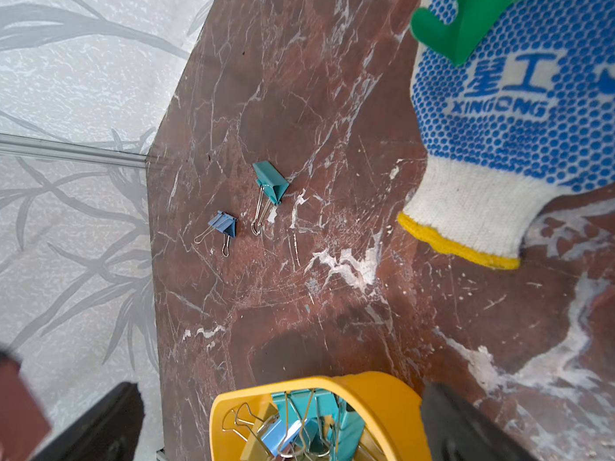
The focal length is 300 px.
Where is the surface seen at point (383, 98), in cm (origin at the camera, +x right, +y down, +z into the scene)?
(5.7, -9.5, 23.4)

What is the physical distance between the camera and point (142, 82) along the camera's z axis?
24.31 inches

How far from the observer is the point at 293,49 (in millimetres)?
315

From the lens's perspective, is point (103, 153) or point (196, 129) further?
point (103, 153)

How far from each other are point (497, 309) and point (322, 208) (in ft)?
0.50

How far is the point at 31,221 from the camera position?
65.3 cm

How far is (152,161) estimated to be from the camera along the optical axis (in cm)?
73.9

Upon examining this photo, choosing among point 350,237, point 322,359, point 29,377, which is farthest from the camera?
point 29,377

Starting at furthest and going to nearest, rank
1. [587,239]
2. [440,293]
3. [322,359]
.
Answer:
[322,359] → [440,293] → [587,239]

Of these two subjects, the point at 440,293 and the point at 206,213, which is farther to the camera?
the point at 206,213

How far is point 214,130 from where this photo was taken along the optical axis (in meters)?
0.46

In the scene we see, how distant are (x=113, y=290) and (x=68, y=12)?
22.29 inches

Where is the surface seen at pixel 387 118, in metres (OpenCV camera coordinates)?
(0.059, -0.080, 0.231)

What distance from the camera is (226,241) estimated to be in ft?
1.40

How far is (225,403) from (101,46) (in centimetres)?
62.0

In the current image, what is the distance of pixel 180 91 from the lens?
0.58 m

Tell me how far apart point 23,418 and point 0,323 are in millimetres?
687

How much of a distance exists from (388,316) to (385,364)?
3.5cm

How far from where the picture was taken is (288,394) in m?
0.25

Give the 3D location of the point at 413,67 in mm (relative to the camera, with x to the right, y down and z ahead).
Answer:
(74, -108, 216)

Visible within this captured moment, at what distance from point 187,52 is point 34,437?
0.64 meters

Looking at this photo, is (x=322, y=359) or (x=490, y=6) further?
(x=322, y=359)

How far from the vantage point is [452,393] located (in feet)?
0.29
